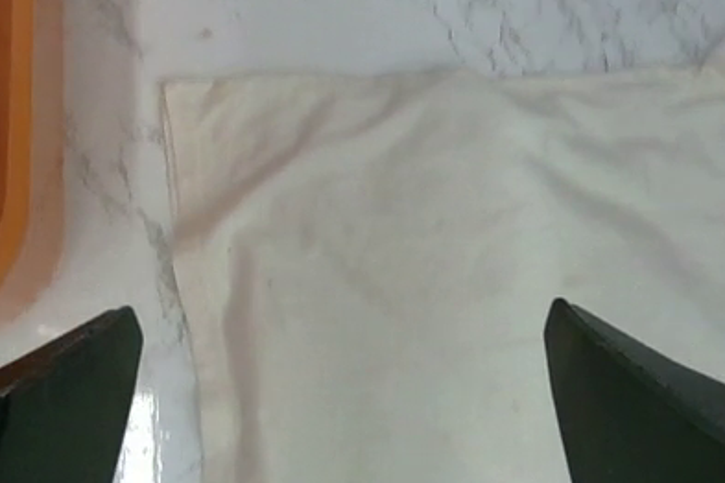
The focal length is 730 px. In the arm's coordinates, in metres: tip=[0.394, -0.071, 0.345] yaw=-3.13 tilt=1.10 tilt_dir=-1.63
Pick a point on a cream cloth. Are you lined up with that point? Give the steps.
Cream cloth: pixel (382, 233)
Spot straight below the gripper: (275, 369)
Error right in the picture ≈ 0.072 m
Error up in the picture ≈ 0.091 m
Picture right, in the arm's axes = (cos(yaw), sin(yaw)) = (cos(-3.13), sin(-3.13)) = (-1.000, -0.012)
Picture up, in the arm's axes = (-sin(yaw), cos(yaw)) = (0.012, -1.000)
Move = error right × picture right + error up × picture up = 0.072 × (-1.000, -0.012) + 0.091 × (0.012, -1.000) = (-0.071, -0.092) m
Goal = tip + move = (0.394, -0.071) + (-0.071, -0.092) = (0.323, -0.163) m
Distance to move = √((-0.071)² + (-0.092)²) = 0.116 m
Lined up (within 0.02 m)? 0.116 ≥ 0.02, so no
